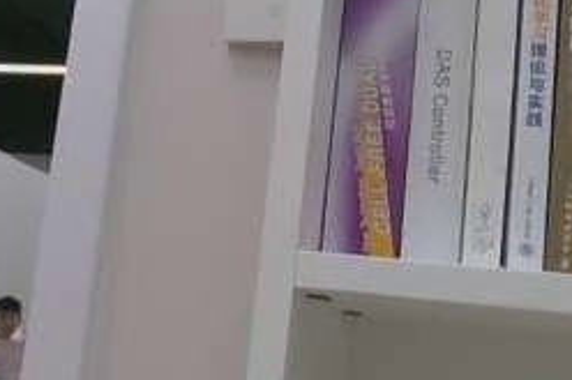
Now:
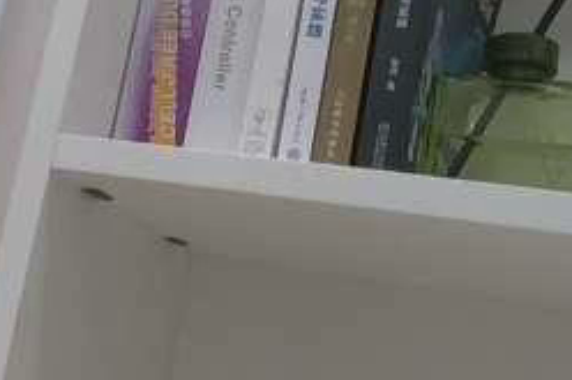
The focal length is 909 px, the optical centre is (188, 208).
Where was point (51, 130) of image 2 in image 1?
[290, 251]
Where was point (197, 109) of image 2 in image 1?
[411, 202]
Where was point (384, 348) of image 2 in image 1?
out of view
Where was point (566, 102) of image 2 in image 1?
out of view
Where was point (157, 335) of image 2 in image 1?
out of view
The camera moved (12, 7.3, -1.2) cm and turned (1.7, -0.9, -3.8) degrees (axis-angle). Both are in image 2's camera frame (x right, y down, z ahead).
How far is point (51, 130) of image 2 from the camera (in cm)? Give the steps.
Match in image 1: (290, 251)
Lens distortion: small
With the camera's turn undone = (290, 251) rotated by (-1.7, 0.9, 3.8) degrees = (301, 285)
Shift in x = 301 - 51 = 250 px
Pixels from centre = 301 - 188 = 113 px
Depth = (focal length * move right - pixels from centre * move ahead) / shift = (909 * 12 - 113 * (-1.2)) / 250 = (10908 - (-135.6)) / 250 = 11043.6 / 250 = 44.2 cm
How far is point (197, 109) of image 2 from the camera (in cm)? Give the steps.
Match in image 1: (411, 202)
Lens distortion: small
With the camera's turn undone = (411, 202) rotated by (-1.7, 0.9, 3.8) degrees = (425, 244)
Shift in x = 425 - 197 = 228 px
Pixels from centre = 425 - 188 = 237 px
Depth = (focal length * move right - pixels from centre * move ahead) / shift = (909 * 12 - 237 * (-1.2)) / 228 = (10908 - (-284.4)) / 228 = 11192.4 / 228 = 49.1 cm
